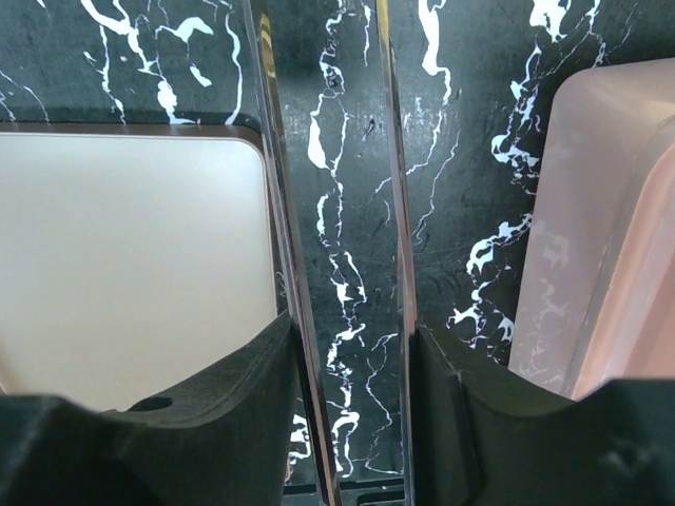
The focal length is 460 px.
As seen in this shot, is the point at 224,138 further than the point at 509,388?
Yes

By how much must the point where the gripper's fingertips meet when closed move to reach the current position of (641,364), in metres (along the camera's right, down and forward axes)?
(0.117, 0.024, 0.028)

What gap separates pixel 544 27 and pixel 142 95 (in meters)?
0.193

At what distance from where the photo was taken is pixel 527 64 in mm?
220

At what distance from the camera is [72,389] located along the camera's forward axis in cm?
33.9

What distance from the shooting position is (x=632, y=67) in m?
0.204

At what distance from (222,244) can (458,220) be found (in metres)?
0.141

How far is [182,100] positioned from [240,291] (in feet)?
0.397

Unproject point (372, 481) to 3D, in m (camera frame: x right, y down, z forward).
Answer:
(0.035, 0.227, 0.448)

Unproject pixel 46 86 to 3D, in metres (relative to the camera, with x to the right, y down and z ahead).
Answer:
(-0.134, -0.077, 0.217)

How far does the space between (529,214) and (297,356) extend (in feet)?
0.646

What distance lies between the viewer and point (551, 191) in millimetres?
232

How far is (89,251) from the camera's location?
0.271 meters

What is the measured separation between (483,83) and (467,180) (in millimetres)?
54

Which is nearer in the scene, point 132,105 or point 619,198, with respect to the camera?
point 619,198

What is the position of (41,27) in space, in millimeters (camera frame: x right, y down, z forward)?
(-127, -97, 203)

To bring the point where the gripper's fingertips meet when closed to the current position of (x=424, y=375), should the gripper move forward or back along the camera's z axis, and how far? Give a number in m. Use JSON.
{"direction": "back", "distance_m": 0.027}

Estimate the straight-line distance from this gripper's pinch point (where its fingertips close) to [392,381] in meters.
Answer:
0.224

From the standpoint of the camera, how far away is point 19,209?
0.252 m

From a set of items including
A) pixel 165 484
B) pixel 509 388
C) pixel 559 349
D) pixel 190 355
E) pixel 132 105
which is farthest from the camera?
pixel 190 355

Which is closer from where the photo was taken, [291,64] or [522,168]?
[291,64]

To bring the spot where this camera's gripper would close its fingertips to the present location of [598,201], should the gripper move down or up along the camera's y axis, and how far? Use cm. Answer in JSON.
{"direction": "up", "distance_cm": 4.2}

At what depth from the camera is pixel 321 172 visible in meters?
0.249

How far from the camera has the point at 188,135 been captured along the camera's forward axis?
22.8cm

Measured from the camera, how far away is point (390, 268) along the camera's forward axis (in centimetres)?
28.9

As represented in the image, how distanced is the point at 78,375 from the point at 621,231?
1.136ft

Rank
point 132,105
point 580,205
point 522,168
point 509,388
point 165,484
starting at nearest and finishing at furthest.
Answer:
point 165,484 < point 509,388 < point 580,205 < point 132,105 < point 522,168
